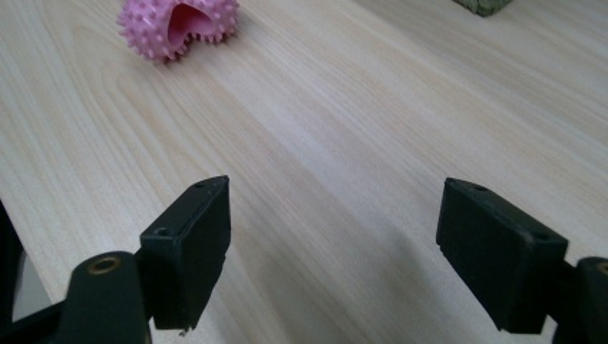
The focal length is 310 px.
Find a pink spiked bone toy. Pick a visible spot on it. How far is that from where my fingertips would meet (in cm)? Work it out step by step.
Where the fingertips would meet: at (328, 190), depth ≈ 11.2 cm
Pink spiked bone toy: at (161, 23), depth ≈ 14.2 cm
Forward = object depth - fingertip depth = 14.2 - 11.2 = 3.0 cm
Right of the fingertips ≈ -7.4 cm
Down from the fingertips ≈ -7.4 cm
Distance = sqrt(forward^2 + right^2 + down^2) = sqrt(3.0^2 + (-7.4)^2 + (-7.4)^2) = 10.9 cm
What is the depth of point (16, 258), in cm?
13.0
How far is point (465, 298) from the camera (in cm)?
11.2
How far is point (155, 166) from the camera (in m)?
0.14
